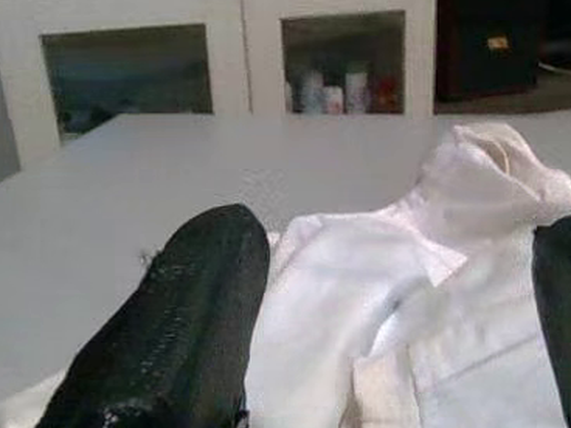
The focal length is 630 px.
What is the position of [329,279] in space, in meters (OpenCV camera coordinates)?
(0.018, 0.026, 0.250)

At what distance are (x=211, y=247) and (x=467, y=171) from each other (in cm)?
31.6

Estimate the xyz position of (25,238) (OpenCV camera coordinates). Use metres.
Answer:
(-0.199, 0.018, 0.501)

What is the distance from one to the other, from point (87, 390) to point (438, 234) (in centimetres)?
30.9

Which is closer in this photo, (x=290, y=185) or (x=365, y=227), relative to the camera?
(x=365, y=227)

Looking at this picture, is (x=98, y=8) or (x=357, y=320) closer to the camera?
(x=357, y=320)

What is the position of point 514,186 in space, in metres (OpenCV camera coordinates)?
(0.131, -0.016, 0.349)

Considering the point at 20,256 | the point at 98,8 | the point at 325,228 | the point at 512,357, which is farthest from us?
the point at 98,8

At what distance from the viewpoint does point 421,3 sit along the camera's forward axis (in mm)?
1160

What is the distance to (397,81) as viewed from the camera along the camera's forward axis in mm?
1224

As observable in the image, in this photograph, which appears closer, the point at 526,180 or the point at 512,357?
the point at 512,357

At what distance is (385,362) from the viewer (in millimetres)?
197

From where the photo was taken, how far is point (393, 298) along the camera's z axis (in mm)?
241

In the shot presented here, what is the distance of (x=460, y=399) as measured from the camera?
0.183m

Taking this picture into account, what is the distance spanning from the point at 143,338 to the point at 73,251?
424 mm

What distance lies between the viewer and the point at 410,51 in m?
1.186

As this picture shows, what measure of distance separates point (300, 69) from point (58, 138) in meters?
0.470

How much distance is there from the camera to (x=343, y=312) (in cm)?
22.7

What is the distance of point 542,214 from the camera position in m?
0.293

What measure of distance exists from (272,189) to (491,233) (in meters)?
0.291

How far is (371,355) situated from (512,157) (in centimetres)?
23.3

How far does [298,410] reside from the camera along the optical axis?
0.184 meters

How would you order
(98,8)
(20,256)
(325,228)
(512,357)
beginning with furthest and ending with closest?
(98,8)
(20,256)
(325,228)
(512,357)
